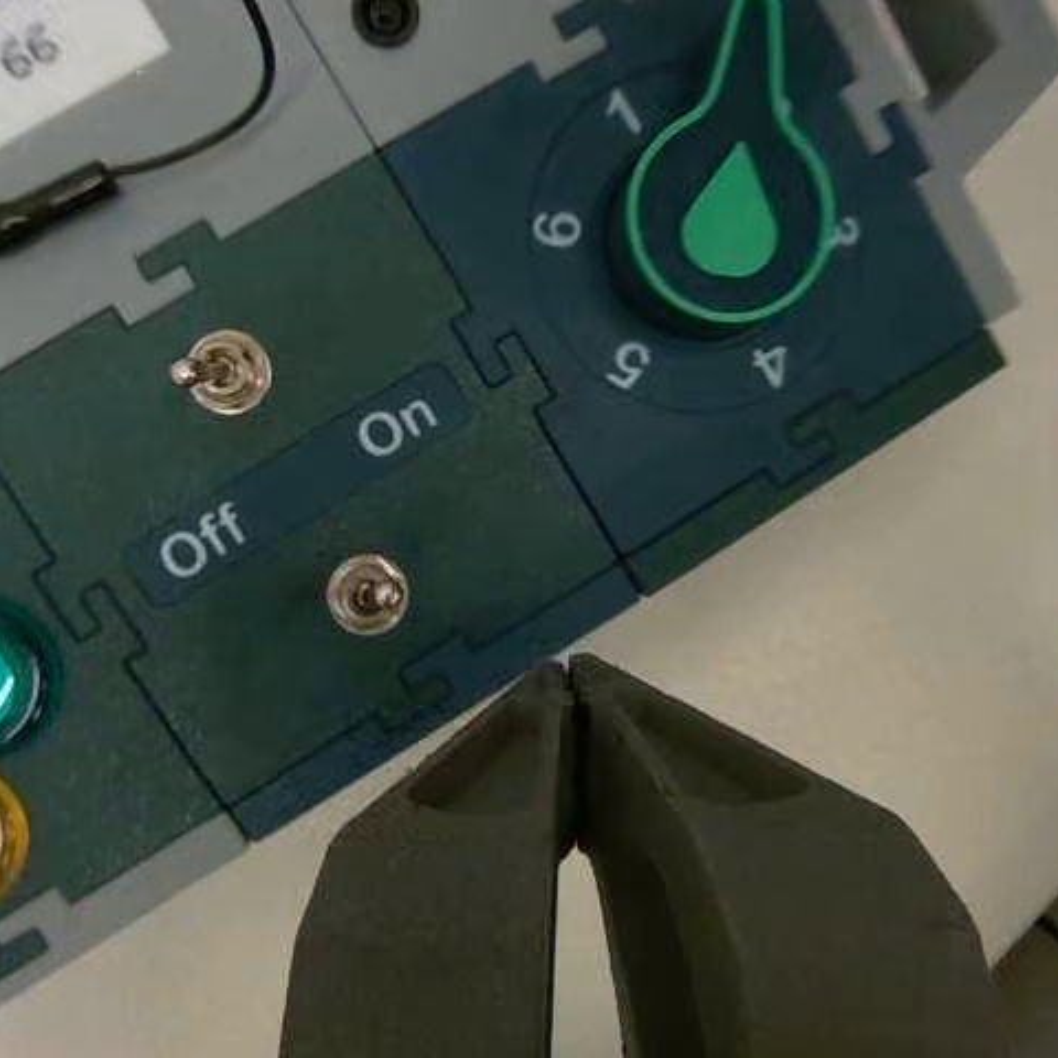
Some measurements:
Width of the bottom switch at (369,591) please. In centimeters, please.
Probably around 1.7cm.
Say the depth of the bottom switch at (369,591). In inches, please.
Roughly 7.7in.
